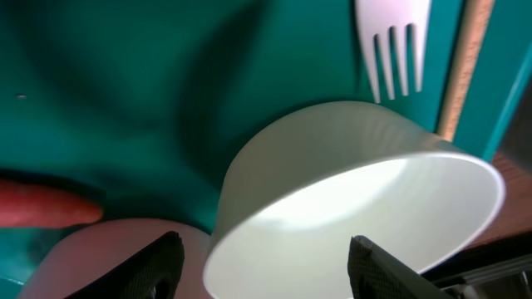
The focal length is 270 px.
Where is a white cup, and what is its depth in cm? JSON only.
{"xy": [337, 174], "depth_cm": 7.4}
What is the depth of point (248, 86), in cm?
10.0
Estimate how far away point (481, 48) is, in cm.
10.3
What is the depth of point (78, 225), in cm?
13.7
